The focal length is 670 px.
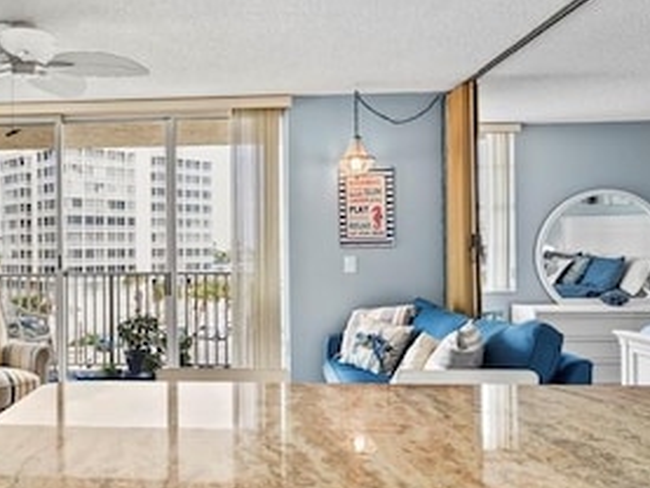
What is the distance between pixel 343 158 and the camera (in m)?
5.05

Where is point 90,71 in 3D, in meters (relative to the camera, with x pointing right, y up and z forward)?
(-1.07, 0.78, 2.88)

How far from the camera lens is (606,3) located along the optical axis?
3584 mm

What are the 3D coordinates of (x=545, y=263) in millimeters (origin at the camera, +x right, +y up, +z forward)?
(1854, -180, 6385)

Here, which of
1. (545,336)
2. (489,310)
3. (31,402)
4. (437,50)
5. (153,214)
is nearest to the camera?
(31,402)

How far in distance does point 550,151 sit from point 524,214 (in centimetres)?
61

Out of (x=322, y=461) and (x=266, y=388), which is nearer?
(x=322, y=461)

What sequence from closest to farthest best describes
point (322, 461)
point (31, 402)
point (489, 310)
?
point (322, 461)
point (31, 402)
point (489, 310)

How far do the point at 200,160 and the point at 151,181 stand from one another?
43cm

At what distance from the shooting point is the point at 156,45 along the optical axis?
3650mm

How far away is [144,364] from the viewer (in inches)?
197

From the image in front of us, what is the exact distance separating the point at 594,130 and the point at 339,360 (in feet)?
11.0

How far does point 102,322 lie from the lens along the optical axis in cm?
528

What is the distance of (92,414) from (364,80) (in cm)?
376

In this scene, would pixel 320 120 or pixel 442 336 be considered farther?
pixel 320 120

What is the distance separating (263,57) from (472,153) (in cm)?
166

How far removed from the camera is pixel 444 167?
530cm

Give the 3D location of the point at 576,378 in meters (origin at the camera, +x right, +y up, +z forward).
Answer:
(1.13, -0.64, 3.44)

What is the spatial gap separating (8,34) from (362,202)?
3.06 metres

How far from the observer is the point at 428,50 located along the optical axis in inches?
161

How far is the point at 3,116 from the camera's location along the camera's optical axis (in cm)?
489

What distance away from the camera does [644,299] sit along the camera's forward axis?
627 cm

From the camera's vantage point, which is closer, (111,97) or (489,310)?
(111,97)
